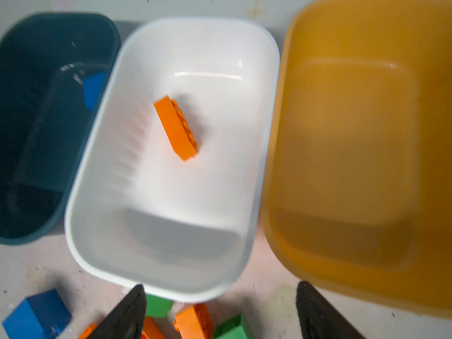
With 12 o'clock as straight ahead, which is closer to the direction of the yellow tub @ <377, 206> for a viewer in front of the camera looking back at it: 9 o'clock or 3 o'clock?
9 o'clock
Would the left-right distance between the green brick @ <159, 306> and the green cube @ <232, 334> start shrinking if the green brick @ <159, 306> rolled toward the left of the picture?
no
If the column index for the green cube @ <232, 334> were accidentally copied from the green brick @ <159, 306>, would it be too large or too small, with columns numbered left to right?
too small
